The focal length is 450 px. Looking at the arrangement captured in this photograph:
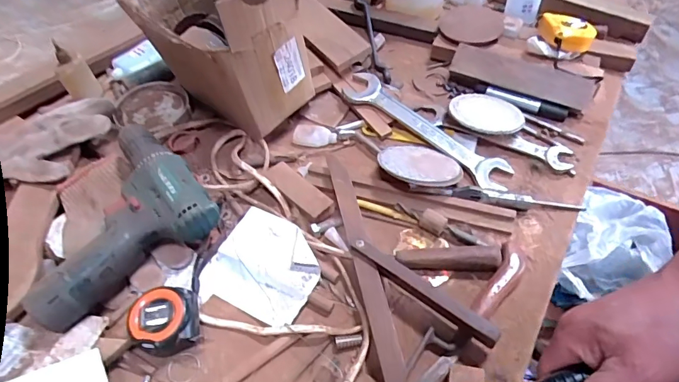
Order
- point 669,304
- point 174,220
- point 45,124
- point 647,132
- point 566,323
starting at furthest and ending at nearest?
point 647,132 > point 45,124 > point 174,220 > point 566,323 > point 669,304

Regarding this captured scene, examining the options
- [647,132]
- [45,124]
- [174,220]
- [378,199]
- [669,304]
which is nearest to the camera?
[669,304]

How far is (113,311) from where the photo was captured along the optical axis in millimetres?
454

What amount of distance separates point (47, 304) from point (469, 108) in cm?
51.7

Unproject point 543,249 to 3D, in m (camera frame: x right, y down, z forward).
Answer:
(0.219, 0.062, 0.484)

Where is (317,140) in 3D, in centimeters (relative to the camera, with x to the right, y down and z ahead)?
(-2.8, -6.6, 58.9)

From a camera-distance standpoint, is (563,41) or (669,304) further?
(563,41)

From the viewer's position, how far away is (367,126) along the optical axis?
602 millimetres

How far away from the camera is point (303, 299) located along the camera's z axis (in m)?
0.45

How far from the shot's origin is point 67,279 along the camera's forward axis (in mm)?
416

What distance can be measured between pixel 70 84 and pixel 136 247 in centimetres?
30.4

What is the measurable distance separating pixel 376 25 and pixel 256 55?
29.2 centimetres

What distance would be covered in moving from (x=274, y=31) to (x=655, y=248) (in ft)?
1.76

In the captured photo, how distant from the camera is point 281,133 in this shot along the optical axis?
0.60 meters

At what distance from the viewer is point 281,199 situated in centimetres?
51.7

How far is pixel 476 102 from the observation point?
0.60 m

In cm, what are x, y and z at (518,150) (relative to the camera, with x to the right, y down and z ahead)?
(22.3, -5.0, 56.2)

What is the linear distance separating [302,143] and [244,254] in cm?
17.6

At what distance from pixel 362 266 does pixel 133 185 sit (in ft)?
0.82

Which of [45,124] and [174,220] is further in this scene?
[45,124]

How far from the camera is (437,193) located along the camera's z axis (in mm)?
517

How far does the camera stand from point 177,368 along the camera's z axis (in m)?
0.42

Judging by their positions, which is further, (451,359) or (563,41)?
(563,41)
